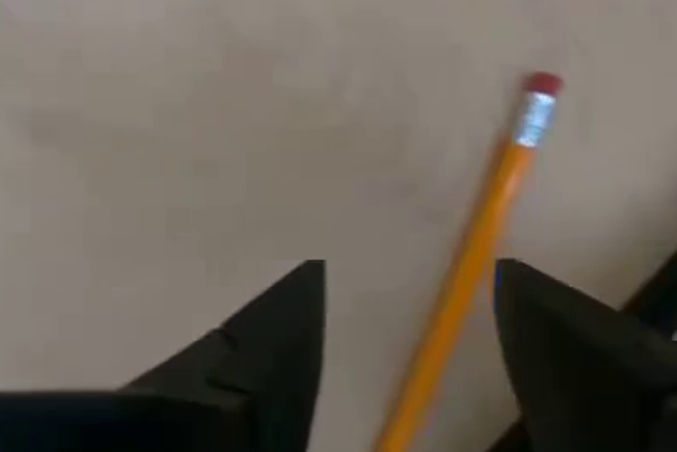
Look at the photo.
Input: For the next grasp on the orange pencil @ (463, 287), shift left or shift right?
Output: right
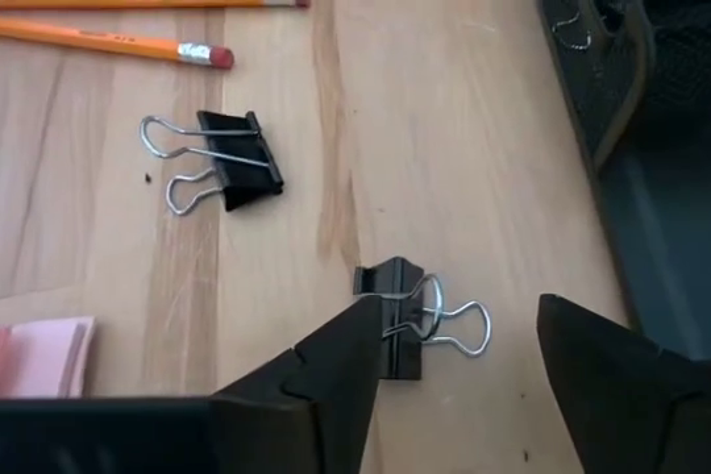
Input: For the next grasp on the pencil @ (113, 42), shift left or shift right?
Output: left
